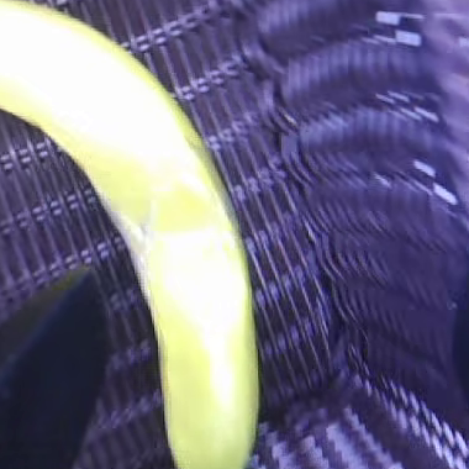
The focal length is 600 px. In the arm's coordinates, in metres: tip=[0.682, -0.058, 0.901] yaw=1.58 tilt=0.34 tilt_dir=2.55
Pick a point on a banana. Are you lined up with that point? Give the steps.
Banana: at (10, 53)
Spot straight below the gripper: (221, 212)
Offset right in the picture ~ -0.065 m
Offset up in the picture ~ 0.057 m
Picture right, in the arm's axes = (cos(yaw), sin(yaw)) = (cos(1.58), sin(1.58)) = (-0.009, 1.000)
Picture up, in the arm's axes = (-sin(yaw), cos(yaw)) = (-1.000, -0.009)
Move = offset right * picture right + offset up * picture up = -0.065 * (-0.009, 1.000) + 0.057 * (-1.000, -0.009) = (-0.056, -0.066) m
New position = tip + move = (0.682, -0.058) + (-0.056, -0.066) = (0.626, -0.124) m
Distance to move = sqrt((-0.056)**2 + (-0.066)**2) = 0.087 m
Lined up (within 0.02 m)? 0.087 >= 0.02, so no
